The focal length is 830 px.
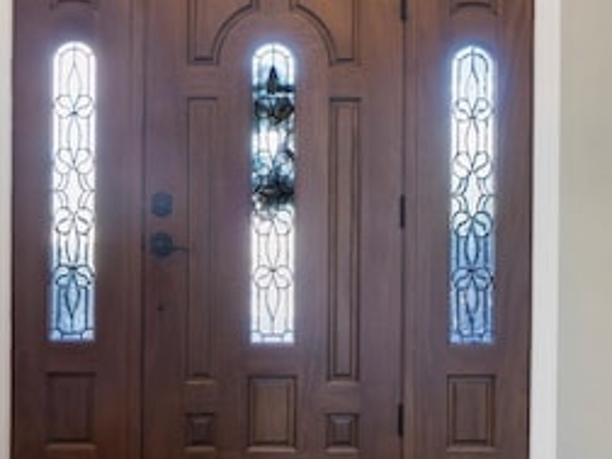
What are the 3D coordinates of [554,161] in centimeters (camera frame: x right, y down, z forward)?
(89, -25, 301)

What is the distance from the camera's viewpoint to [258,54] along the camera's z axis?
2980 mm

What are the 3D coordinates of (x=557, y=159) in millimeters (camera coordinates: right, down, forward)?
(903, -258, 3014)

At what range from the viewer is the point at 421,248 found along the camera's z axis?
3035 mm

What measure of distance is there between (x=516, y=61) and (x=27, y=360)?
2.07 meters

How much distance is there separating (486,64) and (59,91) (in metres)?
1.56

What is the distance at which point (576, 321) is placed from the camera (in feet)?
10.0

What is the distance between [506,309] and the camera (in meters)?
3.06

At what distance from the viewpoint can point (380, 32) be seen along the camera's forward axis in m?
2.98

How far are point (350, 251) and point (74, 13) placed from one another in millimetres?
1327

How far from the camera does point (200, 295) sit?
9.89 ft

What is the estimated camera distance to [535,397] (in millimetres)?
3058

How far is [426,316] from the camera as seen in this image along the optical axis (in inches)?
120

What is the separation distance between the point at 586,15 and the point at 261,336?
1657mm

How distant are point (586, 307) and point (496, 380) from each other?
42cm

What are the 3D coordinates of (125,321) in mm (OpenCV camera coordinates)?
(-658, 331, 2994)

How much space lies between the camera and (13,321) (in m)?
2.96

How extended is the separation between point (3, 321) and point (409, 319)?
1.46 meters
